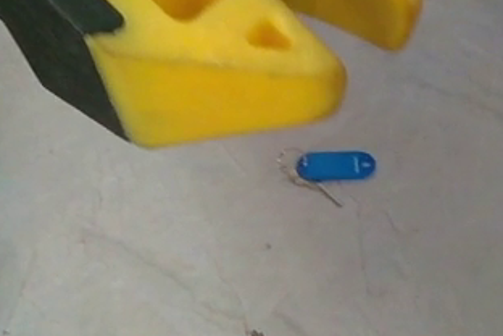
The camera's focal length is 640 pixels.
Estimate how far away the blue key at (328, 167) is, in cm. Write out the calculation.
True span ~ 4.7 cm
Edges: (297, 167), (374, 167)
Span in the image = 374 - 297 = 77 px
Distance from the camera = focal length * true span / span in the image = 640 * 4.7 / 77 = 39.1 cm
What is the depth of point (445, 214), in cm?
36.4
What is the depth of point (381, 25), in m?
0.11
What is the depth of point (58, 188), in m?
0.41
